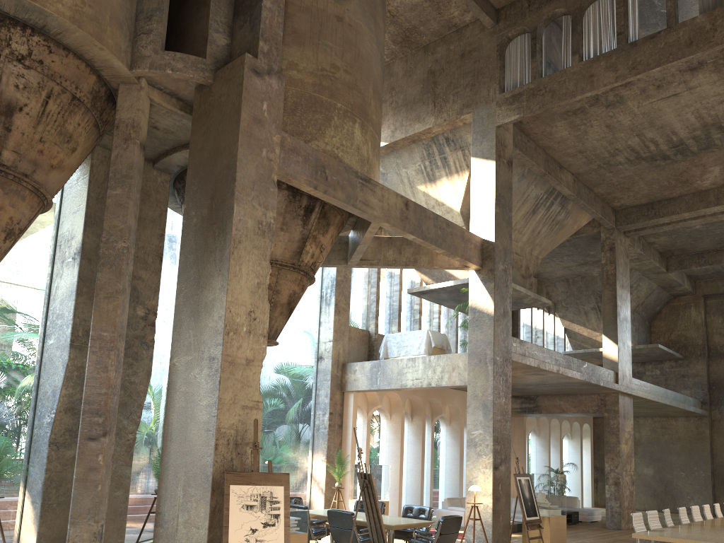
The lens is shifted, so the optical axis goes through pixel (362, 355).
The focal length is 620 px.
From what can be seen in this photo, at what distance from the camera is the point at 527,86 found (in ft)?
42.1

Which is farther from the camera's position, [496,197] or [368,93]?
[496,197]

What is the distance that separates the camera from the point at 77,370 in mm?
9218

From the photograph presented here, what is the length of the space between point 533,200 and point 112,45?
475 inches

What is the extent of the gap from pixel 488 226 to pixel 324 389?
5678 mm

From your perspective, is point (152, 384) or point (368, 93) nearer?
point (368, 93)

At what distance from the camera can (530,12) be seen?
13054mm

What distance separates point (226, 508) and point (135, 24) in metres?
6.09

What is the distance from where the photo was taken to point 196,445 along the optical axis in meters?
6.95

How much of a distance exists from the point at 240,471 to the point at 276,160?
3.85 metres

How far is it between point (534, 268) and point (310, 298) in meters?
45.4

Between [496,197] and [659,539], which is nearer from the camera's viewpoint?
[659,539]

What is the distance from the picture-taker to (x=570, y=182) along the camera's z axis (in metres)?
16.4

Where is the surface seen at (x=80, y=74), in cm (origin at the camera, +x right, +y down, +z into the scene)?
(-343, -343, 758)

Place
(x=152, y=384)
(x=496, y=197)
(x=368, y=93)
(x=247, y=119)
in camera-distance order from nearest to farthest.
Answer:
(x=247, y=119)
(x=368, y=93)
(x=496, y=197)
(x=152, y=384)

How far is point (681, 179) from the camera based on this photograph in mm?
16514

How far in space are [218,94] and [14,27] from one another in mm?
2266

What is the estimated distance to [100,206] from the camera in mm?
9635

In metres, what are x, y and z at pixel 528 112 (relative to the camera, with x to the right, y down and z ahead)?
(3.41, -4.99, 12.73)

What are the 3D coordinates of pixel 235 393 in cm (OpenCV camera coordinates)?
(-142, 43, 697)

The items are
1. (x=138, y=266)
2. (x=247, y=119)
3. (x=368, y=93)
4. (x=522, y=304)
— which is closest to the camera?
(x=247, y=119)

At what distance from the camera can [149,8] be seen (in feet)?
25.7

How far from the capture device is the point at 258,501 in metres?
6.51
